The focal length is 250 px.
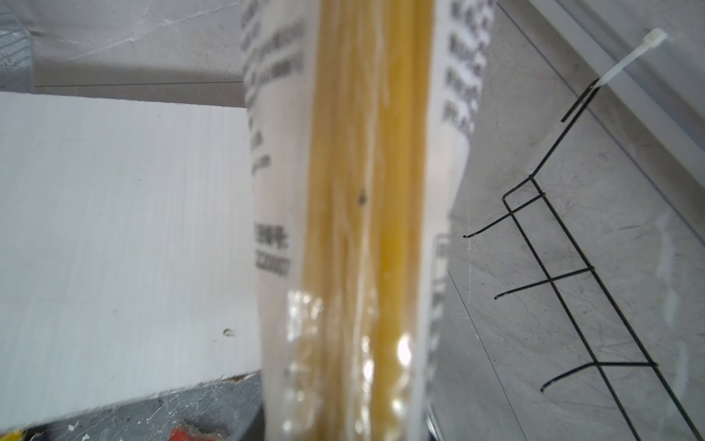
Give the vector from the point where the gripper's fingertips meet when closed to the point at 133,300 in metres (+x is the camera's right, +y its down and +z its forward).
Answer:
(-0.118, -0.007, 0.050)

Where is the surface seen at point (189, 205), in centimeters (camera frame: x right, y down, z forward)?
(-10.6, -1.0, 17.6)

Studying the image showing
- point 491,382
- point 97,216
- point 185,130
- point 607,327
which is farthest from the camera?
point 491,382

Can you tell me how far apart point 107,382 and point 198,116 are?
0.18m

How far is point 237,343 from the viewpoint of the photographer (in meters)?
0.15

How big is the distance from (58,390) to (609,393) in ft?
1.40

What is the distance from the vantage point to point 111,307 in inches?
5.52

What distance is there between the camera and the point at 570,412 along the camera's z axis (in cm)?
28.0

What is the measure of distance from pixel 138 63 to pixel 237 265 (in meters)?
0.34

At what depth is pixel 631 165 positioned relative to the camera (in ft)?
0.63

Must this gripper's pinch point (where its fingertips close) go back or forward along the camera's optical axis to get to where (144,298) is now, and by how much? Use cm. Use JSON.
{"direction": "forward", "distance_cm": 5.2}

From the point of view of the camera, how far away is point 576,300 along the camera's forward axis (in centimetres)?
24.8

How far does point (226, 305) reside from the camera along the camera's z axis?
0.16 m

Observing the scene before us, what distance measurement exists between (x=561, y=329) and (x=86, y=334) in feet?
1.34

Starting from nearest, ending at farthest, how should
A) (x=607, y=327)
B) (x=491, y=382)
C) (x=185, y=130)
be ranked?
(x=185, y=130)
(x=607, y=327)
(x=491, y=382)

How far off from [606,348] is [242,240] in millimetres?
342

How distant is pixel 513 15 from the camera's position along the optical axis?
9.60 inches

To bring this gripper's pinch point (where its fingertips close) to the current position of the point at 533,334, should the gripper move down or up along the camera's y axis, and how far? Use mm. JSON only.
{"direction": "down", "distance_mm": 80}

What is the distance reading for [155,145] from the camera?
187 mm

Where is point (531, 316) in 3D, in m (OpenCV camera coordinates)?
(0.236, 0.109, 0.299)

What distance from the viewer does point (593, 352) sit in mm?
247

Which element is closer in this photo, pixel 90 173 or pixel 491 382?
pixel 90 173

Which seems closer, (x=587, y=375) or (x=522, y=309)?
(x=587, y=375)

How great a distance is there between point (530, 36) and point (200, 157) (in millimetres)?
317

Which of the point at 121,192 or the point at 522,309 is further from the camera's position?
the point at 522,309

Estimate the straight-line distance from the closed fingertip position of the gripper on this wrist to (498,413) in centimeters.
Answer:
43.3

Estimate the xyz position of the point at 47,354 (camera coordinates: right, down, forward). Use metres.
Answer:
(-0.148, 0.064, 0.126)
